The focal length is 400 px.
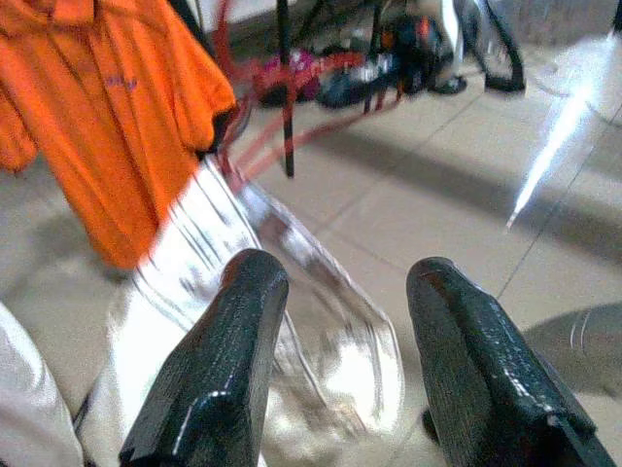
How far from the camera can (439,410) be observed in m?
0.081

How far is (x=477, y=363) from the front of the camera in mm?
65

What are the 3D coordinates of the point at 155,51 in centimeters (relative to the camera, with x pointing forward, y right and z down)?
(66.2, -26.7, -31.5)

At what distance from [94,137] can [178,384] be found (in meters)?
0.815

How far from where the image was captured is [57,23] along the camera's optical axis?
606 mm

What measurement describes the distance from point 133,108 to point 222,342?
759 mm

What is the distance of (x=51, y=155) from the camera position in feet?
2.300

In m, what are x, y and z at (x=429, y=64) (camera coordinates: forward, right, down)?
(0.273, 0.082, -0.120)

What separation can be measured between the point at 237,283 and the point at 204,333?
0.014 meters

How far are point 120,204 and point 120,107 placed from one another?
8.69 inches

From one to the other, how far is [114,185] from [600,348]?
85.9cm

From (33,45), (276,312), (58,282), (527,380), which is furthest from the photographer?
(58,282)

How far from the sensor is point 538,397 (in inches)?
2.30

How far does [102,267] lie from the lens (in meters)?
1.008

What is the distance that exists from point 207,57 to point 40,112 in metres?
0.293

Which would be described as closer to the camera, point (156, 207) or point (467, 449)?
point (467, 449)

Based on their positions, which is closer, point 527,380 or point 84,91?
point 527,380

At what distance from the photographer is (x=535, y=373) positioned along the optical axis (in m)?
0.062

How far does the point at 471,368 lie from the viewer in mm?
67

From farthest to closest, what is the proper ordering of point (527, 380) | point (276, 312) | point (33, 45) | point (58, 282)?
point (58, 282) > point (33, 45) > point (276, 312) > point (527, 380)

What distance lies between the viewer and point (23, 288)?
37.60 inches

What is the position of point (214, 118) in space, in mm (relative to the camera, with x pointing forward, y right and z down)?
(748, -187, -225)

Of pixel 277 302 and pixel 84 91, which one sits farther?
pixel 84 91
